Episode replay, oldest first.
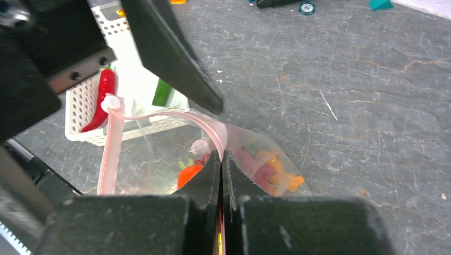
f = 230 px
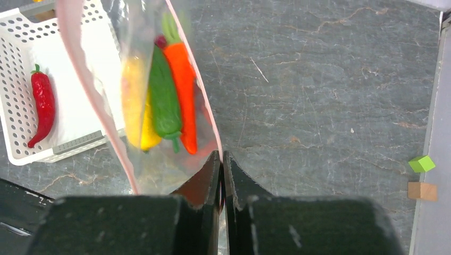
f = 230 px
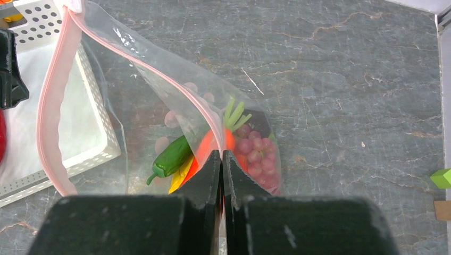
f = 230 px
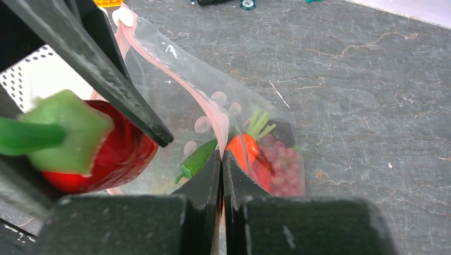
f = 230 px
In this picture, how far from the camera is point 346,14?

533 mm.

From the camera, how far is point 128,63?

477 mm.

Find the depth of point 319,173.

394 mm.

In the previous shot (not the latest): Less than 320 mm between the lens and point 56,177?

Yes.

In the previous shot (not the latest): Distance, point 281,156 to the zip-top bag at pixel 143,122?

245 mm.

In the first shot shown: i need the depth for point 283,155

417 mm.

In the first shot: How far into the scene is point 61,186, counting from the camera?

432 mm.

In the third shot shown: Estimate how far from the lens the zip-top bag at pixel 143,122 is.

398 mm.

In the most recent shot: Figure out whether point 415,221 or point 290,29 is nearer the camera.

Point 415,221.

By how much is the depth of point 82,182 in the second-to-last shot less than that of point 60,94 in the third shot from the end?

110 mm.

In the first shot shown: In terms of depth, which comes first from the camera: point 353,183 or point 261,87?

Point 353,183.

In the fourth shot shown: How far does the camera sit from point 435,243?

354 mm.

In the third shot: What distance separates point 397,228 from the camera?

368 mm.

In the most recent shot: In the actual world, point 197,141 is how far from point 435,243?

410 mm.

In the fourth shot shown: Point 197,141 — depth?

414 mm.

